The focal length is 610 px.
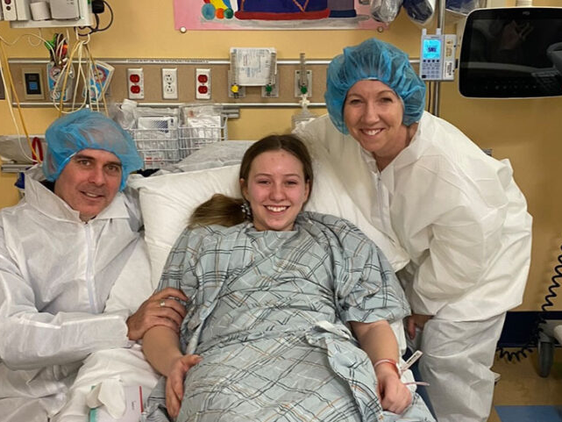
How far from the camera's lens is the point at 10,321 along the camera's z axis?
5.54ft

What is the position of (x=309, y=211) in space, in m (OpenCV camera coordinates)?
(0.09, 0.00, 2.02)

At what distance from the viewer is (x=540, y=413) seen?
8.19ft

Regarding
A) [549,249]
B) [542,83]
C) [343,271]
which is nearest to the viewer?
[343,271]

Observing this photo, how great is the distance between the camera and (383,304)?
1793 millimetres

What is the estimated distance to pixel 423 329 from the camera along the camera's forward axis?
2086 millimetres

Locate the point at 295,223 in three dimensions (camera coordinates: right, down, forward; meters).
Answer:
(0.05, 0.04, 1.98)

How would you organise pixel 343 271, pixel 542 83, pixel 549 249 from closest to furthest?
1. pixel 343 271
2. pixel 542 83
3. pixel 549 249

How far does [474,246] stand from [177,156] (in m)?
1.23

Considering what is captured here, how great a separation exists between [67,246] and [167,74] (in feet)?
3.31

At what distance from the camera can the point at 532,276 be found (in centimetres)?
295

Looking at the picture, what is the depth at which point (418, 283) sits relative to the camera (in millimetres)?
2029

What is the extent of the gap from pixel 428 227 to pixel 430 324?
0.35 m

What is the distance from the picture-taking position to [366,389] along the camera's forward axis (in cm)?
145

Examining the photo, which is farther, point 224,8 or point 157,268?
point 224,8

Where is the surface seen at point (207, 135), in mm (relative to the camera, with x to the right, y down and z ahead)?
(-301, -308, 2487)

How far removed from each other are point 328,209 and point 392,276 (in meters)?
0.31

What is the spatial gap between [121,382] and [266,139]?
2.81 feet

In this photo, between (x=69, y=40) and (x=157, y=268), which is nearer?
(x=157, y=268)

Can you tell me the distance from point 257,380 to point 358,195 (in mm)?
772

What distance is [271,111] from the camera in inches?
106

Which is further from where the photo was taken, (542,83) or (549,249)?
(549,249)

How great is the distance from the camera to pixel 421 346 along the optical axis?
212cm
